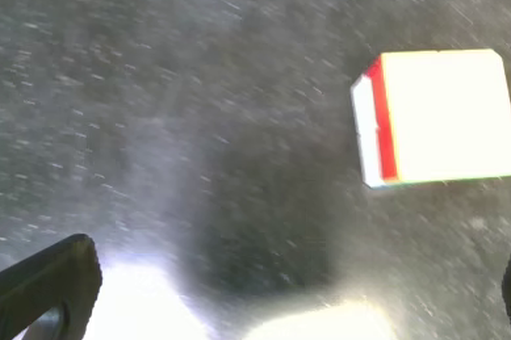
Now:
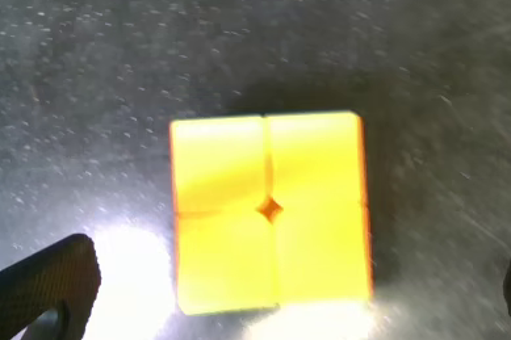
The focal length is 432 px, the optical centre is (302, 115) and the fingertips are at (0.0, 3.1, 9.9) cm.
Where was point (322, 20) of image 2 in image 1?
[433, 15]
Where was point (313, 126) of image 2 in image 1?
[472, 58]
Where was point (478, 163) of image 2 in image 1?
out of view
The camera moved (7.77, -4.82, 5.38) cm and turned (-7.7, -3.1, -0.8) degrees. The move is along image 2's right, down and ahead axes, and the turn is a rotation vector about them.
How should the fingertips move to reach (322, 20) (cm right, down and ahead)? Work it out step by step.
In image 1: (433, 15)
Lens distortion: small
Corrected for the turn = (433, 15) rotated by (7.7, 3.1, 0.8) degrees = (467, -49)
Disparity in x = 467 − 322 = 145 px
Pixels from centre = 467 − 302 = 165 px
Depth = (focal length × move right − pixels from centre × move ahead) / disparity = (432 × 7.77 − 165 × 5.38) / 145 = (3356.64 − 887.7) / 145 = 2468.94 / 145 = 17.0 cm
Right of the camera = (x − centre x) × depth / focal length = (322 − 302) × 17.0 / 432 = 0.8 cm
Down from the camera = (y − centre y) × depth / focal length = (20 − 115) × 17.0 / 432 = -3.7 cm
From the fingertips = (right, down, depth) − fingertips = (0.8, -3.7, 17.0) − (0.0, 3.1, 9.9) = (0.8, -6.8, 7.1) cm
Is that point where the fingertips would close? no
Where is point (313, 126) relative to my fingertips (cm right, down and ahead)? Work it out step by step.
In image 1: (472, 58)
Lens distortion: small
Corrected for the turn = (472, 58) rotated by (7.7, 3.1, 0.8) degrees = (506, -2)
Disparity in x = 506 − 313 = 193 px
Pixels from centre = 506 − 302 = 204 px
Depth = (focal length × move right − pixels from centre × move ahead) / disparity = (432 × 7.77 − 204 × 5.38) / 193 = (3356.64 − 1097.52) / 193 = 2259.12 / 193 = 11.7 cm
Right of the camera = (x − centre x) × depth / focal length = (313 − 302) × 11.7 / 432 = 0.3 cm
Down from the camera = (y − centre y) × depth / focal length = (126 − 115) × 11.7 / 432 = 0.3 cm
From the fingertips = (right, down, depth) − fingertips = (0.3, 0.3, 11.7) − (0.0, 3.1, 9.9) = (0.3, -2.8, 1.8) cm
Is that point where the fingertips would close? no
